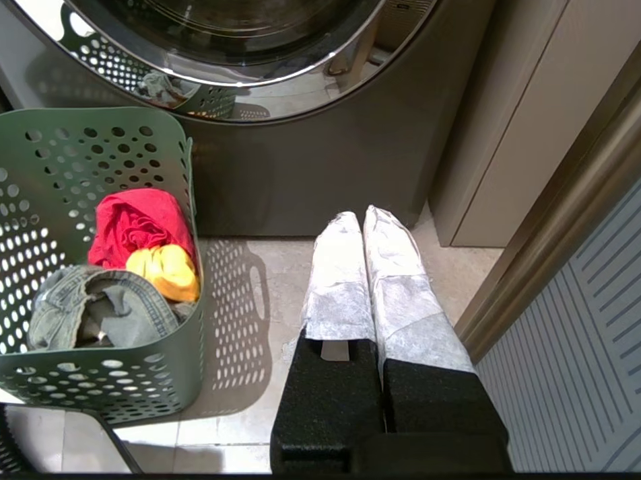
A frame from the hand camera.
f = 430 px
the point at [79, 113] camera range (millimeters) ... 592
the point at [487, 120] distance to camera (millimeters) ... 650
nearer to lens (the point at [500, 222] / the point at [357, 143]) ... point at [357, 143]
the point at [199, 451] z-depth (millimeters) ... 619
